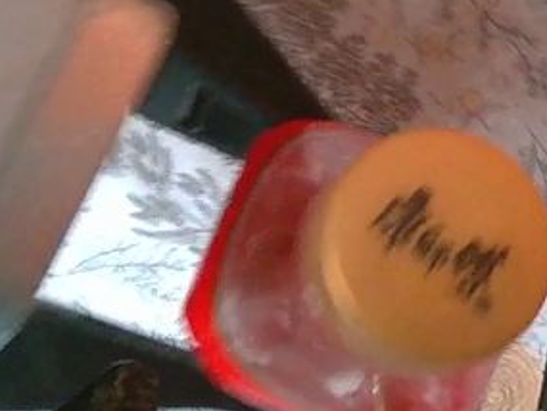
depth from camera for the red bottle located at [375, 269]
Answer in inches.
Depth: 3.4 in.
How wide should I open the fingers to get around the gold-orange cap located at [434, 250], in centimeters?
Approximately 2.9 cm.
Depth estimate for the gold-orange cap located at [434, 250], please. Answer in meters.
Maybe 0.089 m.
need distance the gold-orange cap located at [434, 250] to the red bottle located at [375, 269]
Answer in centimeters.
Approximately 0.8 cm.
